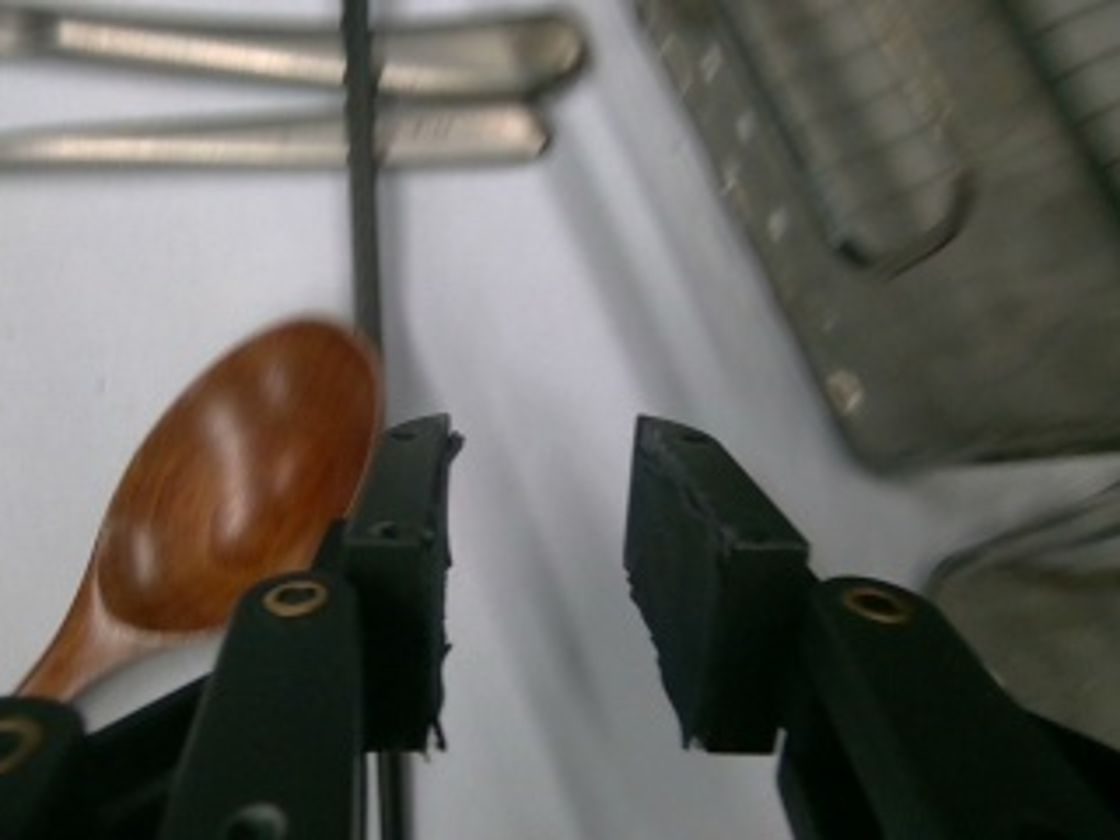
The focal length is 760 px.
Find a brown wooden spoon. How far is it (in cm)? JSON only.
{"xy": [246, 467], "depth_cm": 12.8}
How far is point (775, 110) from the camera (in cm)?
12.2
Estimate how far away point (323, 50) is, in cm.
15.2
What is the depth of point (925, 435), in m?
0.122
